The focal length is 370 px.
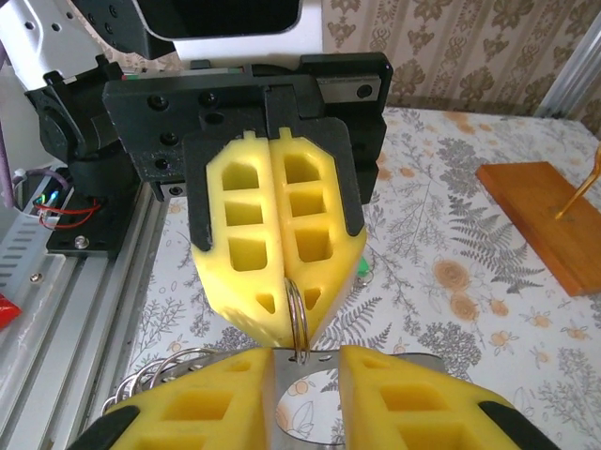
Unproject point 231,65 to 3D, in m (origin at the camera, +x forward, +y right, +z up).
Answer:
(0.138, -0.027, 0.060)

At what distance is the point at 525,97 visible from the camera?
73.9 cm

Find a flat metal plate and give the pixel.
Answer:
(308, 371)

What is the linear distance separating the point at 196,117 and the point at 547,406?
373 mm

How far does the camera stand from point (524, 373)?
1.107 feet

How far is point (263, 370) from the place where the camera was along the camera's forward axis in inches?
3.01

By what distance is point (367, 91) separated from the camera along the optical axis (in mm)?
142

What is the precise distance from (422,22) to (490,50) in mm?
149

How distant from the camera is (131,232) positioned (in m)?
0.400

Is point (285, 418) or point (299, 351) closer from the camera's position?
point (299, 351)

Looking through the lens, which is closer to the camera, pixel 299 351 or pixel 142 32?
pixel 299 351

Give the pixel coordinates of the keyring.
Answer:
(296, 305)

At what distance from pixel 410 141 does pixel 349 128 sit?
0.468m

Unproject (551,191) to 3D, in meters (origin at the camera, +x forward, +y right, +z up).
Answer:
(0.501, 0.343, 0.046)

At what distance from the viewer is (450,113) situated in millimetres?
654

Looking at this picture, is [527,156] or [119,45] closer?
[119,45]

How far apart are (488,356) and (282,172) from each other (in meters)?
0.330

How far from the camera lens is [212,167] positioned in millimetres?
108

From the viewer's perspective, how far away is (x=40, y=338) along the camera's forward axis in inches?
12.29
